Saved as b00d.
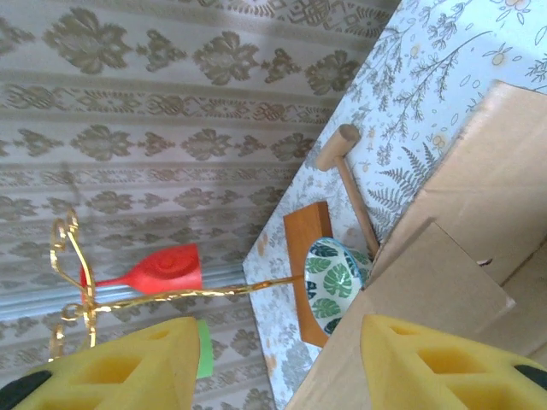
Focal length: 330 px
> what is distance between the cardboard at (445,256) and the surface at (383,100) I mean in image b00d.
~0.276 meters
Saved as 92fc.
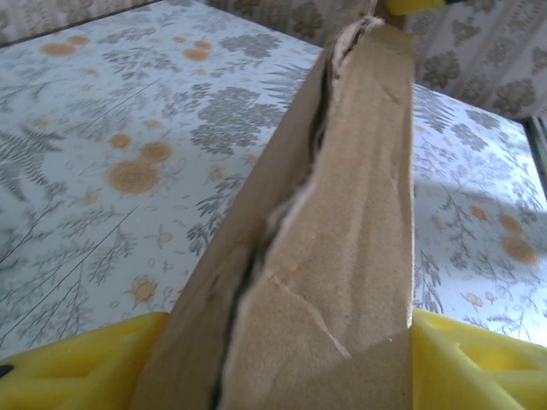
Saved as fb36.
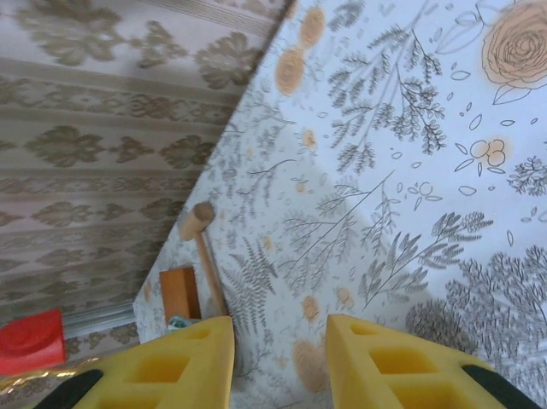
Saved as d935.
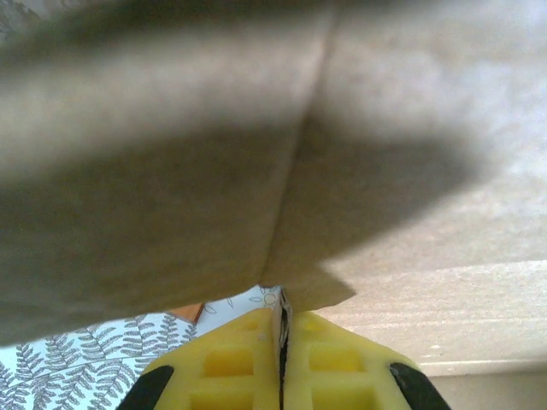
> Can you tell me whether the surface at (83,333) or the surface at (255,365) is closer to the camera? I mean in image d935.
I'd say the surface at (255,365).
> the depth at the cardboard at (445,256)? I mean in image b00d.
Close to 0.137 meters.
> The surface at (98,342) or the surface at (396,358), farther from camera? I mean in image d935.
Farther: the surface at (98,342)
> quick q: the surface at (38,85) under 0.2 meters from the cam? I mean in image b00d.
no
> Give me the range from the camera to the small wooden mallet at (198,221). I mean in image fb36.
Roughly 0.423 meters from the viewpoint.
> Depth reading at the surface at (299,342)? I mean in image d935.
0.072 meters.
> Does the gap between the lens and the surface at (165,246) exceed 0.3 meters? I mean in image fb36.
yes
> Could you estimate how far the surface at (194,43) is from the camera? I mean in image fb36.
That's 0.303 meters.
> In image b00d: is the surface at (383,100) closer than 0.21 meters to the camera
no
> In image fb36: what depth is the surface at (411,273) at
It's about 0.213 meters away.
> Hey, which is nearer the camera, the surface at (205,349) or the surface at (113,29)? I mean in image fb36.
That would be the surface at (205,349).
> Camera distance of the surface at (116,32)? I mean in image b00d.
Looks like 0.310 meters.
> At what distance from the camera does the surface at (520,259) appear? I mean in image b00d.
0.228 meters.
